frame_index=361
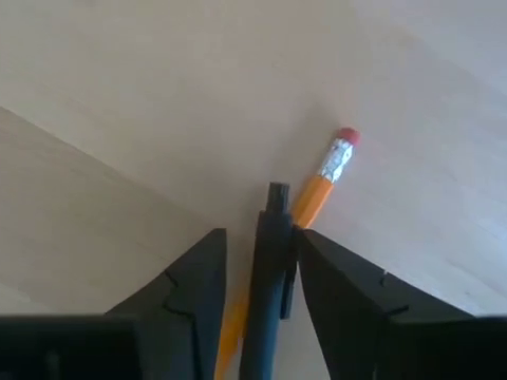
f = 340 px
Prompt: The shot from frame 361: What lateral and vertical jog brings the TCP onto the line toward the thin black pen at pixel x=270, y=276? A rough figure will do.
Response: Adjust 0 cm to the right and 1 cm down.

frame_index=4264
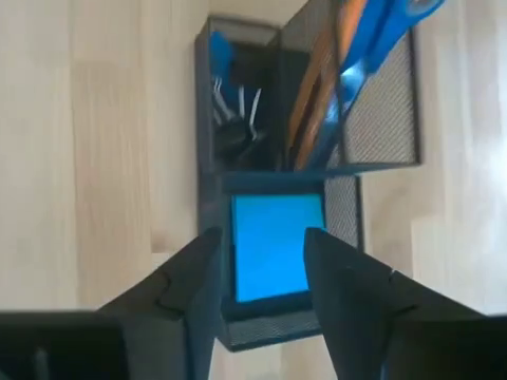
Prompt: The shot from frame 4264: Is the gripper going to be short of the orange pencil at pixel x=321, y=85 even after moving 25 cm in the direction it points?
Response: No.

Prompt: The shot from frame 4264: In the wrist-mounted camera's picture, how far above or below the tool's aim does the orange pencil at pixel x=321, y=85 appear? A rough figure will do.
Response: Move 4 cm up.

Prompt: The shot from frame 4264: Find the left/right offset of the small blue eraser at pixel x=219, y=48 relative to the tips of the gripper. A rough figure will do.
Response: Estimate: 2 cm to the left.

